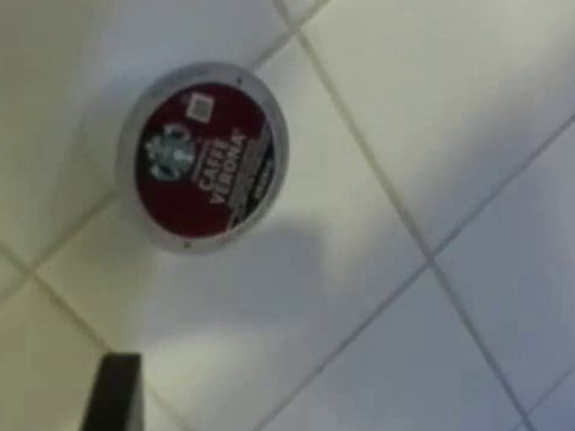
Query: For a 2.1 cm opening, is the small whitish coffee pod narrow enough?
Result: nope
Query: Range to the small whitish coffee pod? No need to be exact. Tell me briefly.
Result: I'd estimate 22 cm.
